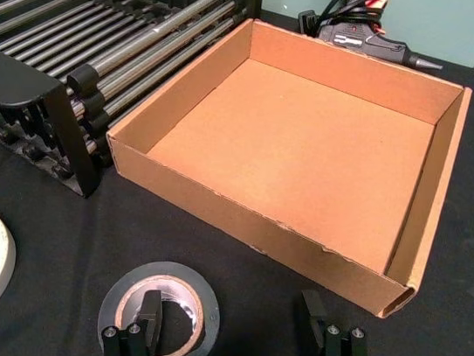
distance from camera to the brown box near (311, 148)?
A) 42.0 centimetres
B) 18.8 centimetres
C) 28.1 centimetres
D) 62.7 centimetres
C)
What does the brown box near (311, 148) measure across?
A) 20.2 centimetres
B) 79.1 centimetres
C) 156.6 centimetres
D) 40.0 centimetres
A)
